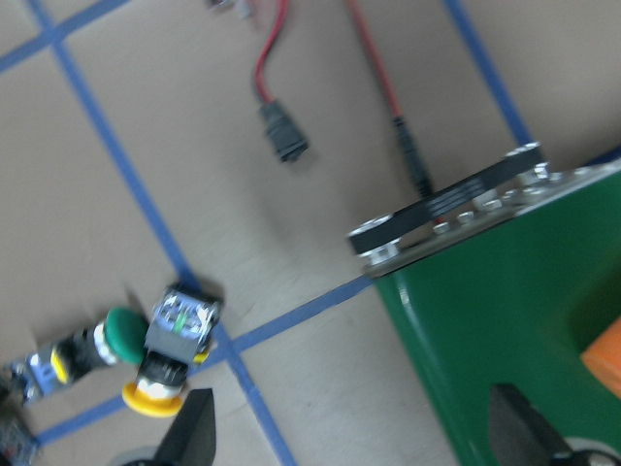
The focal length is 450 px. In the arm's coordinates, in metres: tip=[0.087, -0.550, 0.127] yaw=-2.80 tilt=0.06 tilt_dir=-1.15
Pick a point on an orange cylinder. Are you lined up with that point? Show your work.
Orange cylinder: at (603, 356)
Spot straight below the gripper: (335, 311)
Gap right in the image ≈ 0.140 m
Gap up in the image ≈ -0.014 m
Image right, in the arm's axes = (cos(yaw), sin(yaw)) = (cos(-2.80), sin(-2.80)) = (-0.942, -0.335)
Image up, in the arm's axes = (-sin(yaw), cos(yaw)) = (0.335, -0.942)
Move = gap right * image right + gap up * image up = 0.140 * (-0.942, -0.335) + (-0.014) * (0.335, -0.942) = (-0.137, -0.034) m
Goal = tip + move = (0.087, -0.550) + (-0.137, -0.034) = (-0.050, -0.584) m
Length of the move = sqrt((-0.137)^2 + (-0.034)^2) = 0.141 m
Lined up (within 0.02 m)? 0.141 >= 0.02, so no
